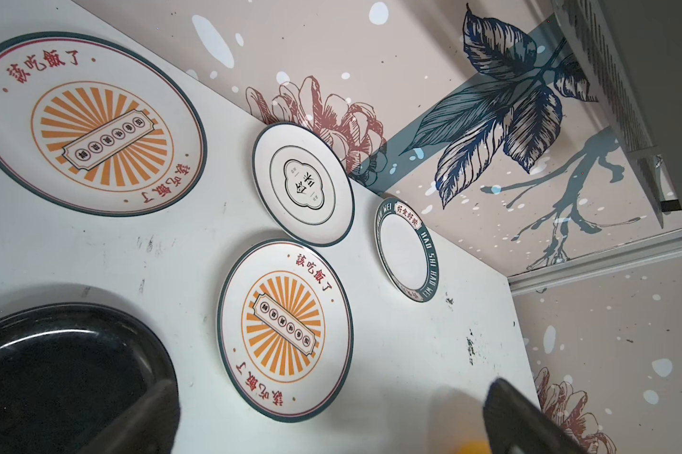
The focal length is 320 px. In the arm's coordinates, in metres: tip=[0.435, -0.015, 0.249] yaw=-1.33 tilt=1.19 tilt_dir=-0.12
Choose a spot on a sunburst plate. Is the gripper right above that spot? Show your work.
Sunburst plate: at (85, 123)
Where the gripper would land: (119, 425)
Offset right in the picture ≈ -0.100 m
Offset up in the picture ≈ 0.218 m
Picture right, in the arm's axes = (cos(yaw), sin(yaw)) = (cos(-1.33), sin(-1.33)) = (0.238, -0.971)
Picture up, in the arm's axes = (-sin(yaw), cos(yaw)) = (0.971, 0.238)
Move = offset right × picture right + offset up × picture up = -0.100 × (0.238, -0.971) + 0.218 × (0.971, 0.238) = (0.188, 0.149) m
New position = tip + move = (0.435, -0.015) + (0.188, 0.149) = (0.623, 0.134) m
Distance to move = √(0.188² + 0.149²) = 0.240 m
Lined up (within 0.02 m)? 0.240 ≥ 0.02, so no
